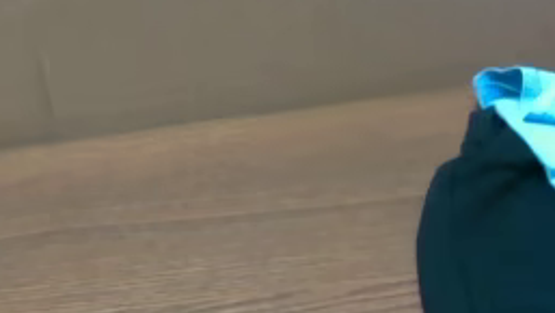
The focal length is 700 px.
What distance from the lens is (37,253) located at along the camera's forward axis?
458mm

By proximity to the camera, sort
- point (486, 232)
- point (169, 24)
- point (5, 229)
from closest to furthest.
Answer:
point (486, 232)
point (5, 229)
point (169, 24)

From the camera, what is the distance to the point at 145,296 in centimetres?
41.2

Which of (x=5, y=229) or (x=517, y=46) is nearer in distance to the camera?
(x=5, y=229)

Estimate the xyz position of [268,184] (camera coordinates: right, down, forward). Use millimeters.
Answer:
(-9, 20, 524)

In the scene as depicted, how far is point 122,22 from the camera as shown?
1.956 ft

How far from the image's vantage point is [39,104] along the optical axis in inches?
24.11

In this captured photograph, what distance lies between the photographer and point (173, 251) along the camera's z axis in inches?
17.86

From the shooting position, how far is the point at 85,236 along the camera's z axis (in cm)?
47.5

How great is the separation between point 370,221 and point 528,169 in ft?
0.353

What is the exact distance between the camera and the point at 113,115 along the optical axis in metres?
0.631

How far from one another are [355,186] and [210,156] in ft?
0.400

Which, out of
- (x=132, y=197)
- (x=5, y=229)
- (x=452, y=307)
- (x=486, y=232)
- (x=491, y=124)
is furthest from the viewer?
(x=491, y=124)

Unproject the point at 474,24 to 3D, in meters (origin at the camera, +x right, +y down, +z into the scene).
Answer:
(0.164, -0.114, 0.661)

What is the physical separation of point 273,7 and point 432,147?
178mm

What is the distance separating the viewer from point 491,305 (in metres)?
0.387

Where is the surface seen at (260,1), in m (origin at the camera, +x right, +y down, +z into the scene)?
(-0.017, -0.133, 0.614)

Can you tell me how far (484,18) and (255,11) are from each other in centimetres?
19.8

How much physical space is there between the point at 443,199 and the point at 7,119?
379 mm

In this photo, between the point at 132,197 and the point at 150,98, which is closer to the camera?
the point at 132,197

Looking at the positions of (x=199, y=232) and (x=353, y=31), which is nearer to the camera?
(x=199, y=232)

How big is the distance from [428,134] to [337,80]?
112 millimetres

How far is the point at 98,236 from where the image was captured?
474mm
